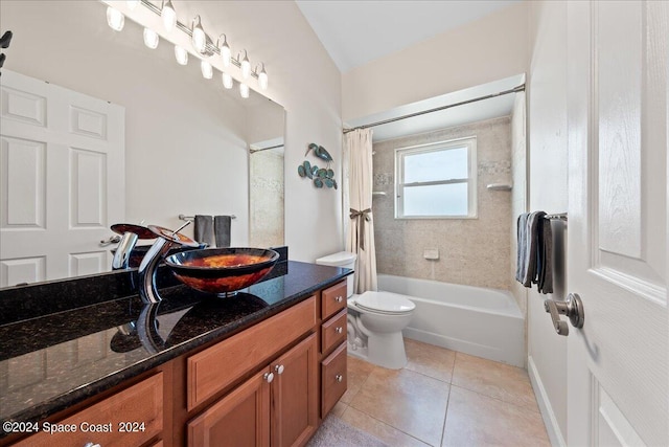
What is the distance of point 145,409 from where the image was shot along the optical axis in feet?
1.77

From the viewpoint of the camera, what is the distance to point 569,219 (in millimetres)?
643

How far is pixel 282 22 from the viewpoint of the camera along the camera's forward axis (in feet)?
6.12

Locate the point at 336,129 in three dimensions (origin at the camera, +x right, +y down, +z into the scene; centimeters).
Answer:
(2, -98, 253)

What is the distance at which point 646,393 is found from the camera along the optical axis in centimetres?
34

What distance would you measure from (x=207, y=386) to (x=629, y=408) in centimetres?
88

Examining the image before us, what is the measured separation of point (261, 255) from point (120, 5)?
1.22 meters

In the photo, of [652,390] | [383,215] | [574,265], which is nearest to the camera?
[652,390]

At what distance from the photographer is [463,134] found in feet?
8.57

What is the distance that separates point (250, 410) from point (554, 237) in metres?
1.51

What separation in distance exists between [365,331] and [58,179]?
1.94 metres

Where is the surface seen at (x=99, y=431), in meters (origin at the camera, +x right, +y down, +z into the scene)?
(-0.46, 0.41, 0.47)

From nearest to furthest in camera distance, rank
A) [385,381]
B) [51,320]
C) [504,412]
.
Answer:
1. [51,320]
2. [504,412]
3. [385,381]

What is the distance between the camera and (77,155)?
832mm

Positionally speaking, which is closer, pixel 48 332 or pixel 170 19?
pixel 48 332

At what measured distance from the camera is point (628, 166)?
40cm

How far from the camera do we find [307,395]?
1.09 m

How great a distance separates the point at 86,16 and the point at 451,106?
2.33m

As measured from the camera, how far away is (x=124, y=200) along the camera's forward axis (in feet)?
3.14

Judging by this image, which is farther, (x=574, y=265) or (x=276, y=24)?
(x=276, y=24)

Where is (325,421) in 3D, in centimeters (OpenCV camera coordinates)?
(-5, 111, 136)

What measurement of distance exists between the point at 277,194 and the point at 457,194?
202 centimetres

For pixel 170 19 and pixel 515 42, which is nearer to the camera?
pixel 170 19
